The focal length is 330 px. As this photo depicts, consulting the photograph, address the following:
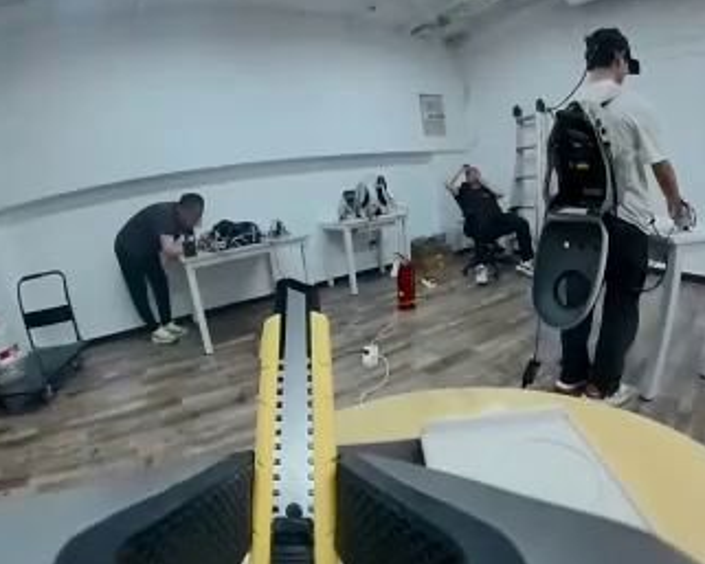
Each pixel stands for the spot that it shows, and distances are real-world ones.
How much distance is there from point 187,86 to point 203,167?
2.379 feet

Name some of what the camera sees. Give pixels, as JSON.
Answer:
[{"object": "knife", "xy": [291, 402]}]

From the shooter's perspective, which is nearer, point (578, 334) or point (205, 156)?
point (578, 334)

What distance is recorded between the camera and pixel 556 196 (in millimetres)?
1262

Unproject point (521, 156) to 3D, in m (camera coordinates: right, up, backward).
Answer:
(1.890, 1.370, -3.450)

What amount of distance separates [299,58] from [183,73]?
1099mm

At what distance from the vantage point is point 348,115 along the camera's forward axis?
3.161m

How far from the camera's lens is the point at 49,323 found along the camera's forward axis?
6.352ft

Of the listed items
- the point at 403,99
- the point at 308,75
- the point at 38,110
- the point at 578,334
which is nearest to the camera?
the point at 578,334

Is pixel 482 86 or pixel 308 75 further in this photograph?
pixel 482 86

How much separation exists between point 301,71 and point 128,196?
1968mm

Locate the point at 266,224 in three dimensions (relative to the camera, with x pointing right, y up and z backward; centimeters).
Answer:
(-79.7, 54.5, -301.5)

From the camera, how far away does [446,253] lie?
148.46 inches

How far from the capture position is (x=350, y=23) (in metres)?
2.967

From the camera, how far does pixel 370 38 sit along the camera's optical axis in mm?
3109

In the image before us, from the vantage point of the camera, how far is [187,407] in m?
1.574

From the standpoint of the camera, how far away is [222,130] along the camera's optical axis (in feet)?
8.530

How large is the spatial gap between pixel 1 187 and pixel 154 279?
1.553m
